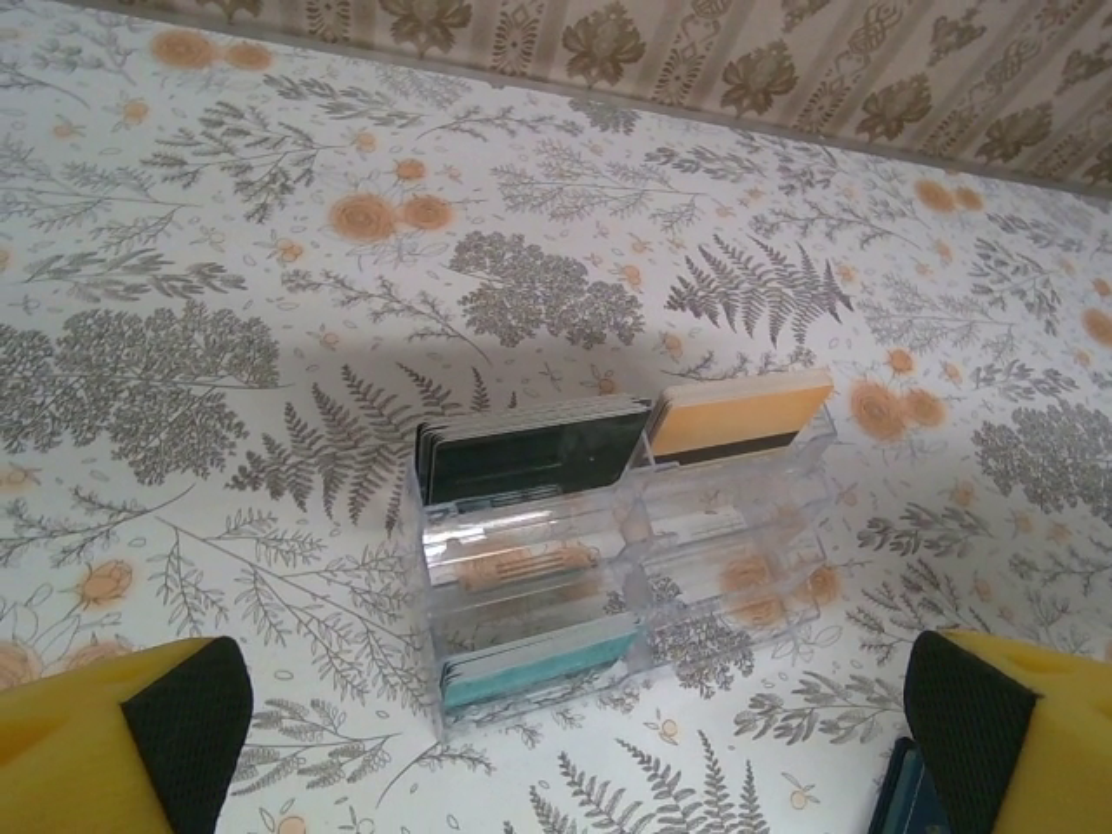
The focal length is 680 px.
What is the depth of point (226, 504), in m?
0.327
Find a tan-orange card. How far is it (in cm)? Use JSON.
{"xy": [739, 417], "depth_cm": 29.4}
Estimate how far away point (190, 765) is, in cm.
8.2
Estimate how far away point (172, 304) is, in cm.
36.8
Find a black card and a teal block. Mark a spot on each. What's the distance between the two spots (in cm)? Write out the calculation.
Black card: at (530, 456), depth ≈ 26.3 cm
Teal block: at (530, 669), depth ≈ 28.3 cm
Difference in the image plane ≈ 9.1 cm
Depth difference = 28.3 - 26.3 = 2.0 cm
Straight-line distance = √(difference in the image plane² + depth difference²) = √(9.1² + 2.0²) = 9.3 cm
